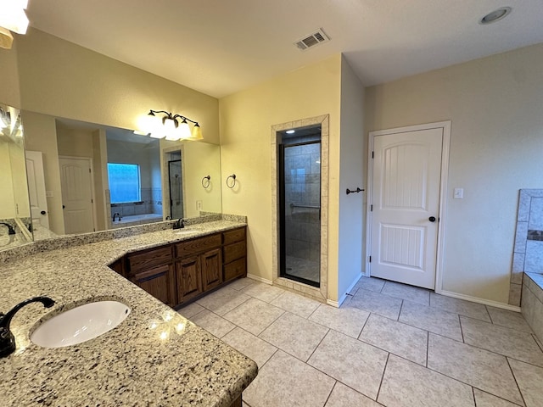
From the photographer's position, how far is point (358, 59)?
93.9 inches

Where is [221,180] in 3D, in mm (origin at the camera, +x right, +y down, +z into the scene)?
(-776, -359, 3432)

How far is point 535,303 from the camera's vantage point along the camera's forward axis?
6.66 ft

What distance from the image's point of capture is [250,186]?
3.12 meters

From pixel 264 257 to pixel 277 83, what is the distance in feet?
7.39

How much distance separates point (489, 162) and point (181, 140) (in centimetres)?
358

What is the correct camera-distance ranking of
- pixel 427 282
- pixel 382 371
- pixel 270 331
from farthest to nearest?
pixel 427 282 > pixel 270 331 > pixel 382 371

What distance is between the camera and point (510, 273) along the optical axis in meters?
2.36

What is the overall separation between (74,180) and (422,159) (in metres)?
3.79

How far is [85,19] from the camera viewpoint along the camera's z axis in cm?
176

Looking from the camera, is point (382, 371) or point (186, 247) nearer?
point (382, 371)

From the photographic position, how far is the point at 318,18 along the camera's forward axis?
1.77 metres

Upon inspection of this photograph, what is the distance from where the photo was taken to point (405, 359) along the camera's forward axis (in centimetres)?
175

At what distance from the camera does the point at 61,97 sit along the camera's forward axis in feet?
6.54

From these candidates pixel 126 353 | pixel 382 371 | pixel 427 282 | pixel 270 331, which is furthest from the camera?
pixel 427 282

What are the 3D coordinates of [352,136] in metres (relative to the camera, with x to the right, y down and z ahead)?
(0.97, -0.81, 2.68)

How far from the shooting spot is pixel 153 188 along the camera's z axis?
108 inches

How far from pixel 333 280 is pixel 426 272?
1.31 meters

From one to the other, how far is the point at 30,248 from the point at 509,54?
186 inches

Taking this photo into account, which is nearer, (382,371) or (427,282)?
(382,371)

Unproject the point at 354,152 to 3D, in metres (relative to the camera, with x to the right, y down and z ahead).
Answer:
(1.02, -0.63, 2.76)

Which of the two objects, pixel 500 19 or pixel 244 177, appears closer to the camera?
pixel 500 19

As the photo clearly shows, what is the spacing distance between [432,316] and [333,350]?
4.03 ft
